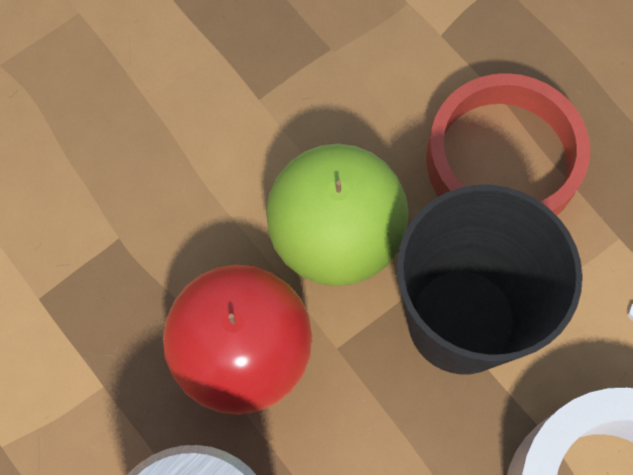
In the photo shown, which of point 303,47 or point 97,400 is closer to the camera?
point 97,400

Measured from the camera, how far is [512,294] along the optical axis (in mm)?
550

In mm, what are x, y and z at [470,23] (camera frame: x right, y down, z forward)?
(96, -134, 624)

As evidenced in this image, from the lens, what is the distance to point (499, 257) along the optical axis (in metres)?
0.538

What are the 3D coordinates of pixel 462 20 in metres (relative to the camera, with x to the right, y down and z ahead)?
(0.091, -0.136, 0.624)

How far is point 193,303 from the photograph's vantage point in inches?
19.50

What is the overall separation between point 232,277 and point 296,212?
4.7cm

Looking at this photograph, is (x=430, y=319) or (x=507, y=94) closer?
(x=430, y=319)

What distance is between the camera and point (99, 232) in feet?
1.894

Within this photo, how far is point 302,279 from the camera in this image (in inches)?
22.35

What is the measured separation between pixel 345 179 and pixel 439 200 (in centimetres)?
5.5

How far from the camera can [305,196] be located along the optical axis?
0.511 meters

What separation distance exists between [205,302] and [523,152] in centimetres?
22.2

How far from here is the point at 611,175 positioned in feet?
1.933

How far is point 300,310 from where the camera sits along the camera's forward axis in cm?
50.7

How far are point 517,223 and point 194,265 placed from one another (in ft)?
0.610

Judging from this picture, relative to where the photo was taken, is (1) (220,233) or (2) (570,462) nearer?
(2) (570,462)

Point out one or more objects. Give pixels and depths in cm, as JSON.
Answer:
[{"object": "cup", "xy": [487, 278], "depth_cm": 56.3}]
